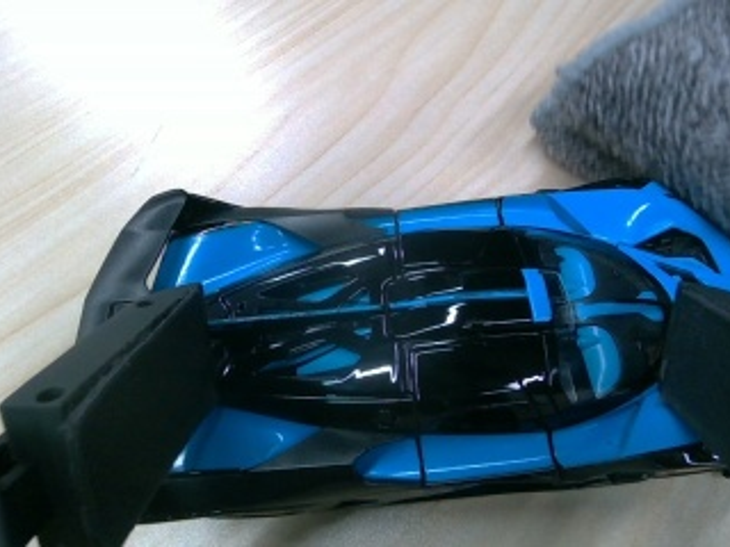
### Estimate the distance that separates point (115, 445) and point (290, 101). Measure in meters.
Around 0.136m.

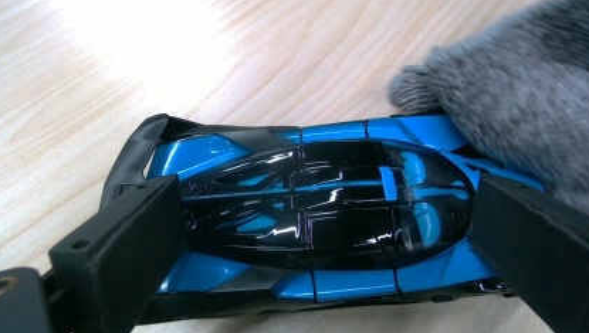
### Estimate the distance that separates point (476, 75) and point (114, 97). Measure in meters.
Around 0.166m.

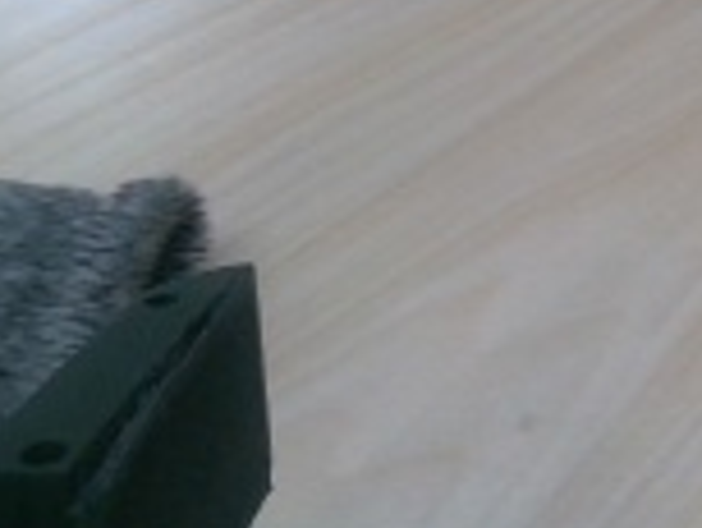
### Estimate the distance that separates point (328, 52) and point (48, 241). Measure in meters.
Around 0.087m.

